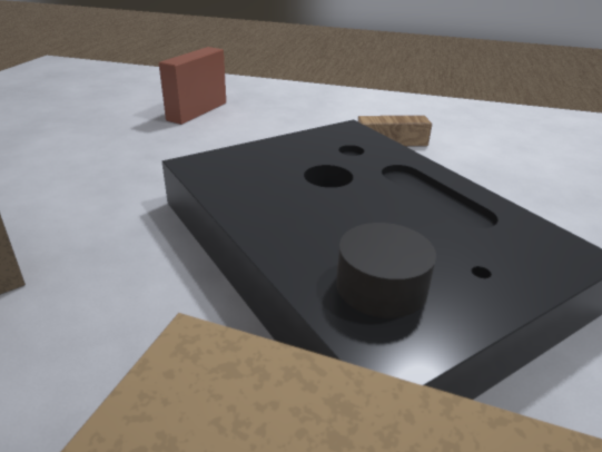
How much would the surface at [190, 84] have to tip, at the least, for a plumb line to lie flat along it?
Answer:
0°
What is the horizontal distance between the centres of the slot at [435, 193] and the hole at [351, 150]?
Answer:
6.8 cm
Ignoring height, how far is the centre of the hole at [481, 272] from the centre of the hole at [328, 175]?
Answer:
10.6 cm
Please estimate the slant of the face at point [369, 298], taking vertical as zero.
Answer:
0°
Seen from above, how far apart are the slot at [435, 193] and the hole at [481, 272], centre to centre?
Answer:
6.9 cm
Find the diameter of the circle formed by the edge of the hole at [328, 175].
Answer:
2.9 cm
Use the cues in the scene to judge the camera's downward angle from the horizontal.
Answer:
33°
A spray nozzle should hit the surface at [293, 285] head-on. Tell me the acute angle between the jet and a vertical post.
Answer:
0°
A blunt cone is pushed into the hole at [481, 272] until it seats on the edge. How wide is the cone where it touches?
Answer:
0.8 cm
